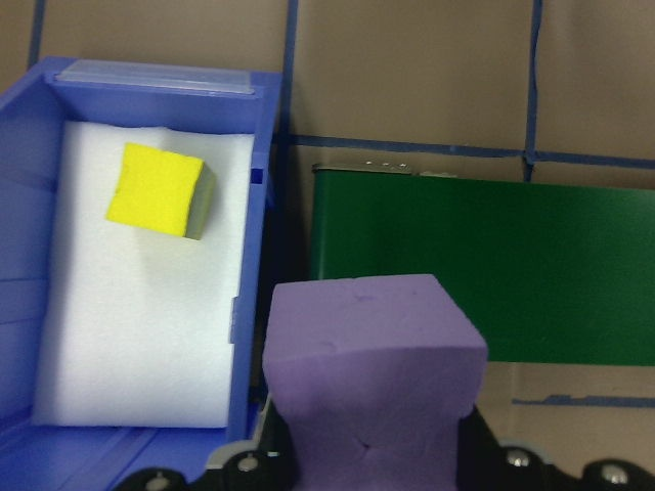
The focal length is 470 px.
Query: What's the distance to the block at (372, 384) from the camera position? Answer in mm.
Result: It's about 129 mm away.
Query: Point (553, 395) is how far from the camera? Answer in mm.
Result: Depth: 458 mm.
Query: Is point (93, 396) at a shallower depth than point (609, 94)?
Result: yes
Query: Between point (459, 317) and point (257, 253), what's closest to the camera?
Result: Point (459, 317) is nearer.
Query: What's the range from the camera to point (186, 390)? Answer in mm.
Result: About 404 mm.
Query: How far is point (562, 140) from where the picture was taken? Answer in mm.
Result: It's about 472 mm away.
